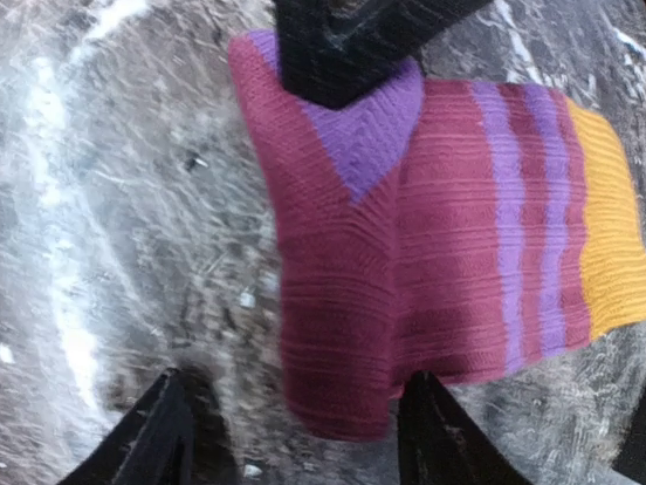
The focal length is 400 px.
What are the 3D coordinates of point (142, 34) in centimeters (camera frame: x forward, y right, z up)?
(8.4, -4.4, 5.3)

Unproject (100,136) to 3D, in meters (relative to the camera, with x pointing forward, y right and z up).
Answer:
(0.082, -0.052, 0.025)

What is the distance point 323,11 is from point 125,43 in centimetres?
5.2

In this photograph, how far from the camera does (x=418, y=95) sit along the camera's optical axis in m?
0.09

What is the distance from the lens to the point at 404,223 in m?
0.10

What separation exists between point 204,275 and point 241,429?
41mm

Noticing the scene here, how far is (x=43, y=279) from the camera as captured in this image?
0.256 feet

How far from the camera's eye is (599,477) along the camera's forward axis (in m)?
0.15

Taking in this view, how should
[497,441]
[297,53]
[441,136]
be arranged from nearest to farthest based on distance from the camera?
[297,53] → [441,136] → [497,441]

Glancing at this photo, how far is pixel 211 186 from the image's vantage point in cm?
9.1

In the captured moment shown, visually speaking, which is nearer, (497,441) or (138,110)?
(138,110)

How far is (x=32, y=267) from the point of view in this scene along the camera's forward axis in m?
0.08

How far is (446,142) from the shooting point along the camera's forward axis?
0.322ft

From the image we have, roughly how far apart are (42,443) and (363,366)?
0.08 meters

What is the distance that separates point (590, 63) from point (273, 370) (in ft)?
0.57

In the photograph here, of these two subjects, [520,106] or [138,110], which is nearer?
[138,110]

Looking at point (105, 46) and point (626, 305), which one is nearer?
point (105, 46)

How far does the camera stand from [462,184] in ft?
0.33

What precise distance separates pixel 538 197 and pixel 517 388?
0.218ft

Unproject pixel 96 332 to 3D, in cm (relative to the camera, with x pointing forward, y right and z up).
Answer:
(8.2, -5.3, -2.1)

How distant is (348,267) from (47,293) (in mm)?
70

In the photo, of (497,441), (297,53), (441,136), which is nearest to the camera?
(297,53)

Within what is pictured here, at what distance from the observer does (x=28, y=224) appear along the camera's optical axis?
7.6 centimetres
